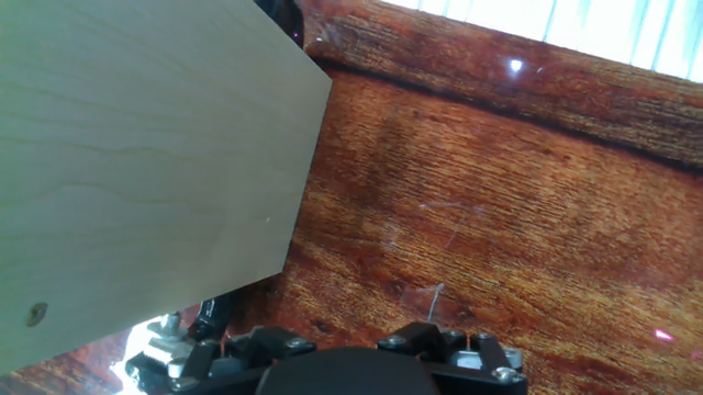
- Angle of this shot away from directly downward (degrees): 13
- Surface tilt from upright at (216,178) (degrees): 0
